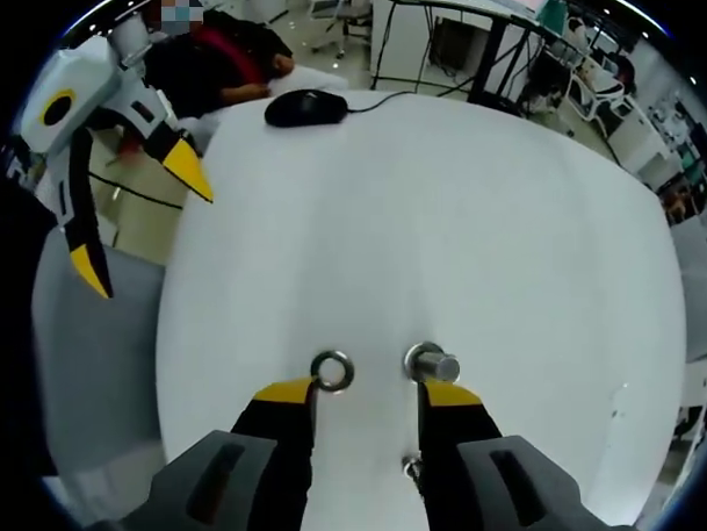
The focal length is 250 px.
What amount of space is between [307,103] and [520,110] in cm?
176.6

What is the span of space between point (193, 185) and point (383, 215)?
165 mm

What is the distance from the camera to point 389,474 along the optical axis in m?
0.153

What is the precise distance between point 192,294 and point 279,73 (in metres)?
0.871

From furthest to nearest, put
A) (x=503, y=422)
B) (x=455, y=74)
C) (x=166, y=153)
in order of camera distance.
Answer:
(x=455, y=74)
(x=503, y=422)
(x=166, y=153)

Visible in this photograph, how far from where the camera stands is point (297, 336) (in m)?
0.195

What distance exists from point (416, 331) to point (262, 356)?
0.131m

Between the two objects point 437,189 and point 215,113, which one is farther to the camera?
point 215,113

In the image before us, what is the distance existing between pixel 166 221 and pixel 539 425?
63.20 inches

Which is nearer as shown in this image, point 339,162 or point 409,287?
point 409,287

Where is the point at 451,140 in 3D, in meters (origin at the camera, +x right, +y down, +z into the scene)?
(0.119, -0.156, 0.260)

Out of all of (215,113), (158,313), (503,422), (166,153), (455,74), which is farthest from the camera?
(455,74)

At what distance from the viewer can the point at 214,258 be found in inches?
8.67

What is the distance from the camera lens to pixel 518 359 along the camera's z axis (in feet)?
0.589

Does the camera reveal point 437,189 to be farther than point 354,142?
No

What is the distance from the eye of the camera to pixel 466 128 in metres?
0.268

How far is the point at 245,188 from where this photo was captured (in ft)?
0.802

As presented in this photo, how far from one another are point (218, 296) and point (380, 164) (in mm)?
211

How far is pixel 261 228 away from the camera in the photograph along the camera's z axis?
228 mm

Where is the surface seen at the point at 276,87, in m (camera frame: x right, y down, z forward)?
(-0.272, -0.633, 0.677)

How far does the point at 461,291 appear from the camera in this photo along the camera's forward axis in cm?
20.3

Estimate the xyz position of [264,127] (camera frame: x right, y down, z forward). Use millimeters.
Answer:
(-119, -186, 277)

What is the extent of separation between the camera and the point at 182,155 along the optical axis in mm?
118
